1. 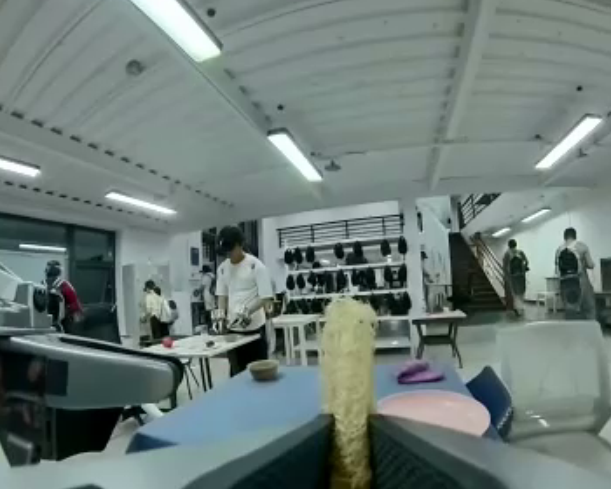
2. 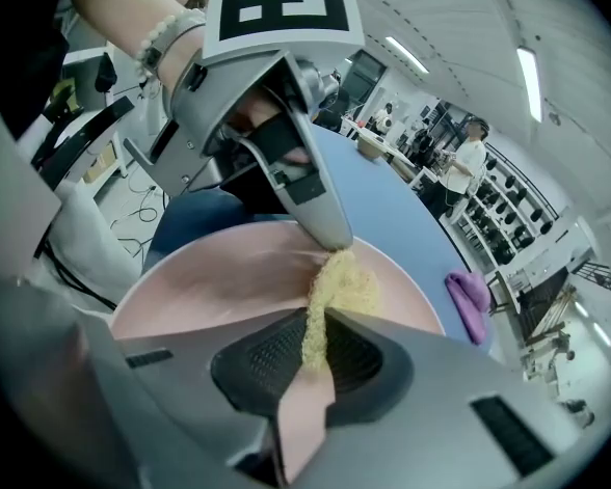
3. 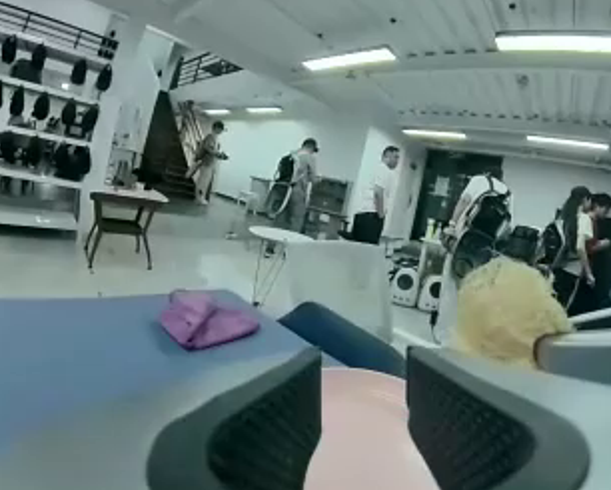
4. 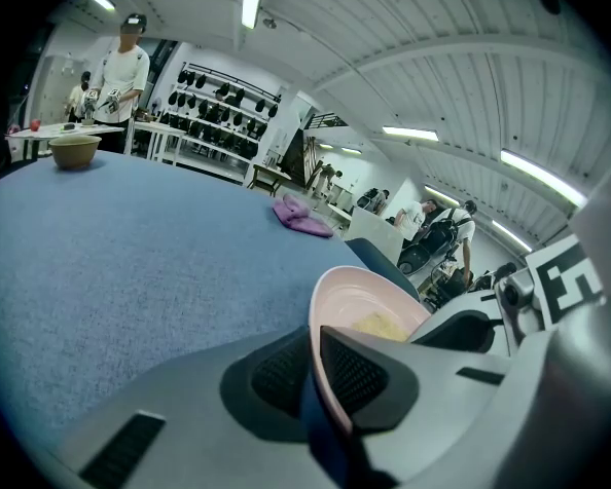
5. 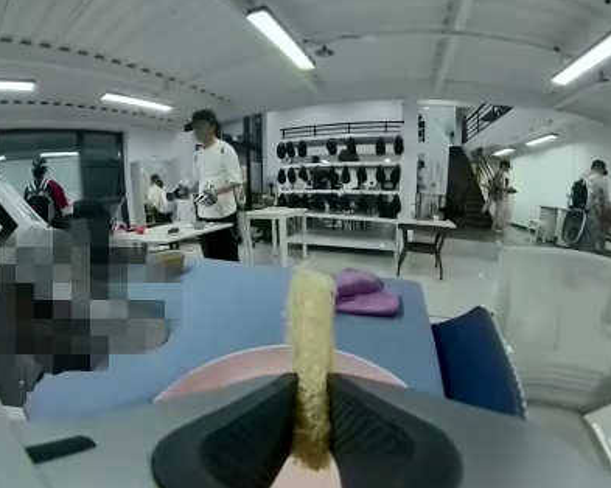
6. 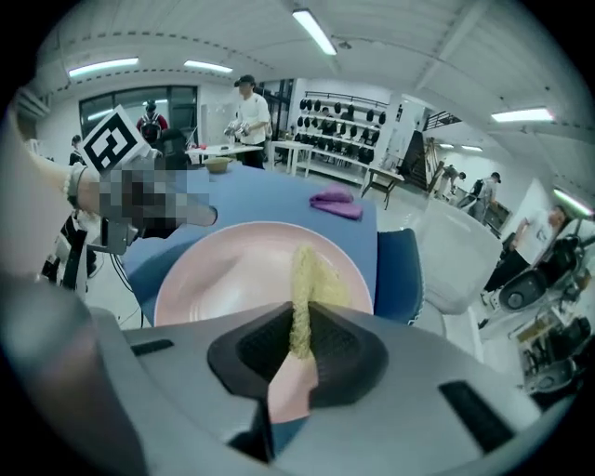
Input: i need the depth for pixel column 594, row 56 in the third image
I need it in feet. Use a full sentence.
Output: The camera is separated from pixel column 594, row 56 in the third image by 4.8 feet.
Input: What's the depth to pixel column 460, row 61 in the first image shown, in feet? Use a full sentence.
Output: Pixel column 460, row 61 in the first image shown lies at roughly 5.3 feet from the camera.
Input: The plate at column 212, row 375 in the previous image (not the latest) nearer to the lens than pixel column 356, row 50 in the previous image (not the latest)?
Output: yes
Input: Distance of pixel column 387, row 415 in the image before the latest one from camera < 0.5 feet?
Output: yes
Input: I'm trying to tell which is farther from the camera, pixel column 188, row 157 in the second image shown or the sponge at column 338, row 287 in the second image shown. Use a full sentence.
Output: Of the pair pixel column 188, row 157 in the second image shown and the sponge at column 338, row 287 in the second image shown, the one farther out is the sponge at column 338, row 287 in the second image shown.
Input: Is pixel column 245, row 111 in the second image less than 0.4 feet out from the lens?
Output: yes
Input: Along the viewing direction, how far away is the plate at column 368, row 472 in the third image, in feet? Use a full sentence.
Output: The plate at column 368, row 472 in the third image lies at roughly 0.9 feet from the camera.
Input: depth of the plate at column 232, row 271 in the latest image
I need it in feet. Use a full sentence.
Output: Looking through the camera, the plate at column 232, row 271 in the latest image is about 0.6 feet away.
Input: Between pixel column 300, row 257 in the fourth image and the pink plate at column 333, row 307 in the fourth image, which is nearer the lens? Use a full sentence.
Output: Between the pink plate at column 333, row 307 in the fourth image and pixel column 300, row 257 in the fourth image, the one that comes first in depth is the pink plate at column 333, row 307 in the fourth image.
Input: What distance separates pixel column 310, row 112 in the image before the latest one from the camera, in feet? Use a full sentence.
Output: Pixel column 310, row 112 in the image before the latest one has a depth from the camera of 13.0 feet.
